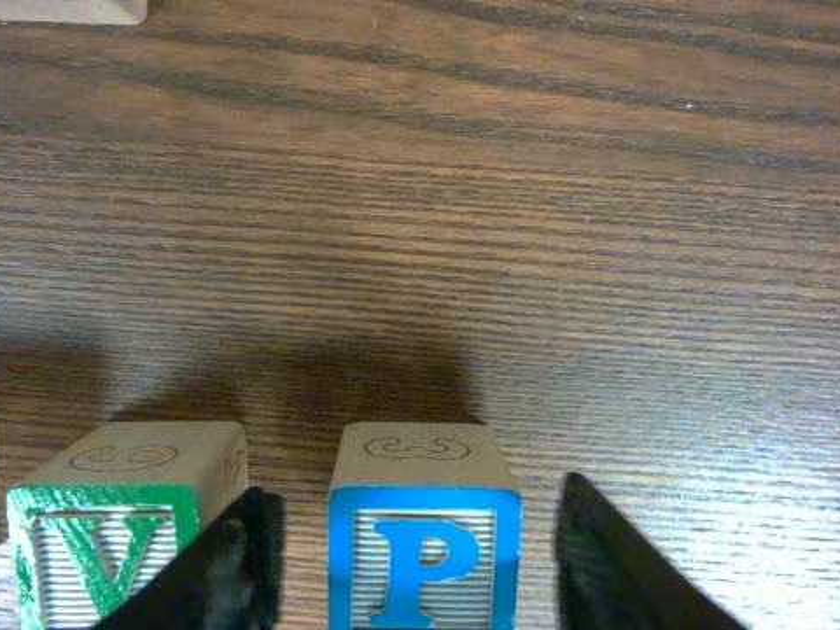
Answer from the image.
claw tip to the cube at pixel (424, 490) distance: 1.2 centimeters
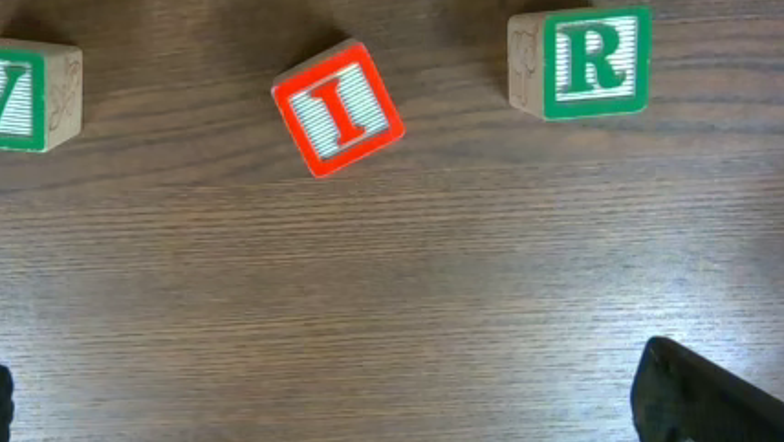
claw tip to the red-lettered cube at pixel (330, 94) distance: 9.5 centimeters
